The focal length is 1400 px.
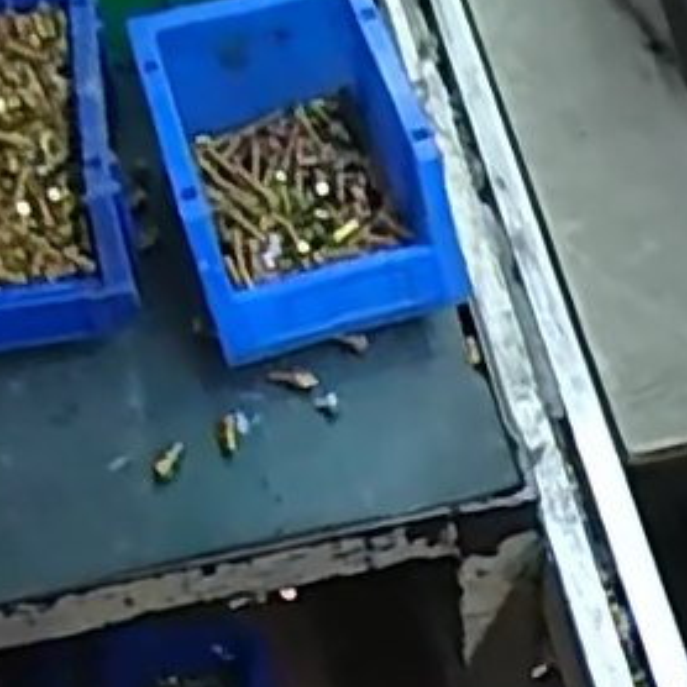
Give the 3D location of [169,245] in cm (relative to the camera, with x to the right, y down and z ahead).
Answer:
(-7.7, -4.3, 65.0)

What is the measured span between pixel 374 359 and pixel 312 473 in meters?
0.063

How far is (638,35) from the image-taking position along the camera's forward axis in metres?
0.757

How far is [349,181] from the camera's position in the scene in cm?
64.8

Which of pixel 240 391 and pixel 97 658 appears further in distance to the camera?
pixel 97 658

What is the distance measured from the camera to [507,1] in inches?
30.15

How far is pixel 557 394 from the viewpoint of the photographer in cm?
62.8

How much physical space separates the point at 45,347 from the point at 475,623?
22.8cm

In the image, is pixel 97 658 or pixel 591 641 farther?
pixel 97 658

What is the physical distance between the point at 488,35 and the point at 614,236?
151 mm

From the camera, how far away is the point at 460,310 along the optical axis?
60.6 cm

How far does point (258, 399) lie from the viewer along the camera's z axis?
606 millimetres

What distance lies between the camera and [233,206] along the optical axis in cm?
65.8

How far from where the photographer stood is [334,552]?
1.884 ft

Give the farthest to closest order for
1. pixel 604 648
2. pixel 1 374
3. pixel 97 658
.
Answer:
pixel 97 658 > pixel 1 374 > pixel 604 648

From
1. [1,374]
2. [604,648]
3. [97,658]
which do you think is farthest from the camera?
[97,658]

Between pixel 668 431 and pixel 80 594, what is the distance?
10.19 inches

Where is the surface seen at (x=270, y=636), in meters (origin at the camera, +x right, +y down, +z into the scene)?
(-0.048, 0.193, 0.919)

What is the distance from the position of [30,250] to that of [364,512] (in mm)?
176

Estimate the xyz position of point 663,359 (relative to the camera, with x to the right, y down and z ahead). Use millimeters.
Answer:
(147, 7, 634)

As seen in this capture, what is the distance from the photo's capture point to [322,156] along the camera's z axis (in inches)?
25.95

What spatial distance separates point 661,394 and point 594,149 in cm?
15.1

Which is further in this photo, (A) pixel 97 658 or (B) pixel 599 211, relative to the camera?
(A) pixel 97 658
